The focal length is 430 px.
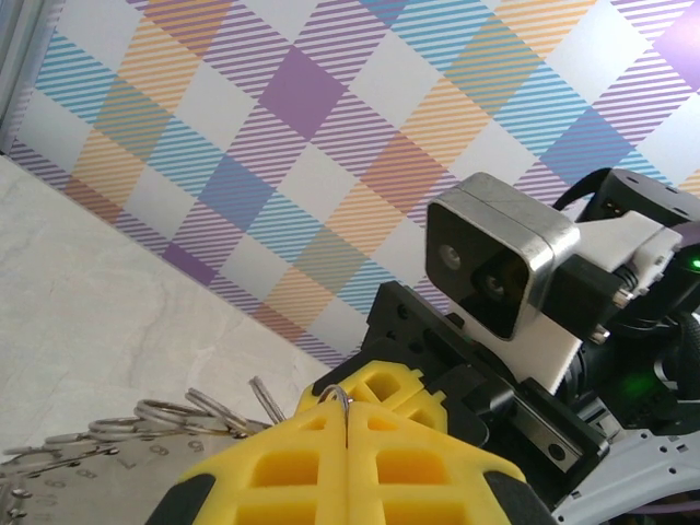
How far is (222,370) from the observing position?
540mm

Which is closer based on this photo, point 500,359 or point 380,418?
point 380,418

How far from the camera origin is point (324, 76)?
0.564 meters

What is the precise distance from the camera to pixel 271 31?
0.545 meters

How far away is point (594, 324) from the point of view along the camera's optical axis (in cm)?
12.3

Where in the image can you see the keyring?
[164, 418]

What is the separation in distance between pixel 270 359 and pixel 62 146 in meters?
0.443

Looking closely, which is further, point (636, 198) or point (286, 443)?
point (636, 198)

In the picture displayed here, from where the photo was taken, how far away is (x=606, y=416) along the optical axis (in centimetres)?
23.6

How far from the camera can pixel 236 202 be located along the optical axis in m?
0.651

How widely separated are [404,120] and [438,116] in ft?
0.149

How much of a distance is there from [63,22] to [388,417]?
0.700 m

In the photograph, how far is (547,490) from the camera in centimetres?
15.3

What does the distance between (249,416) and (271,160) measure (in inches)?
13.72

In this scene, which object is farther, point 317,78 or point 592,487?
point 317,78

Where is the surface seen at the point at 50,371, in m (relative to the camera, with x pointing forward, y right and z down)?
(0.404, -0.278, 0.102)

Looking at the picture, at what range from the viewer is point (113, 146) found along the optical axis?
24.68 inches

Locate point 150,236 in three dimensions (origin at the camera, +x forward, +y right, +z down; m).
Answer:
(0.686, -0.310, -0.043)
